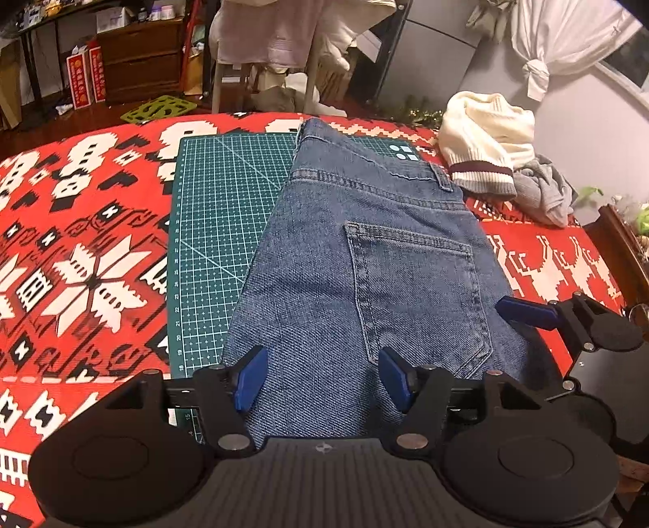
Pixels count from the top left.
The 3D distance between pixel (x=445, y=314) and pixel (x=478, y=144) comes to 252 mm.
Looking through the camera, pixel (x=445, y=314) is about 208 mm away.
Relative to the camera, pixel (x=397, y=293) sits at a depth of 208 mm.
